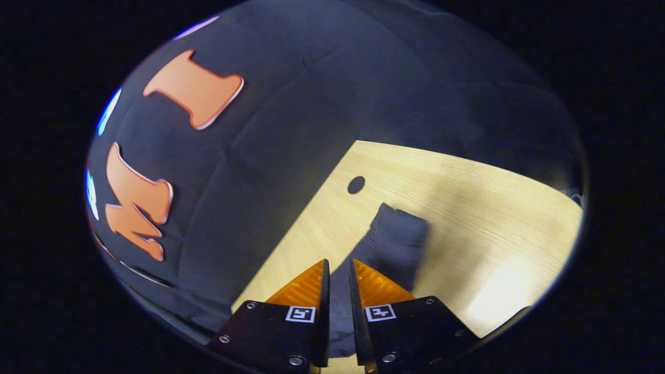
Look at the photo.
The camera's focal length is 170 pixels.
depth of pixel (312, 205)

I'd estimate 48.6 cm.

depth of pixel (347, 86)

I'd estimate 38.2 cm.

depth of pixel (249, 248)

I'd estimate 44.6 cm.

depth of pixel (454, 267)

I'd estimate 14.8 cm.

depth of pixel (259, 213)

I'd estimate 42.2 cm.

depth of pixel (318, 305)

I'd estimate 7.1 cm.

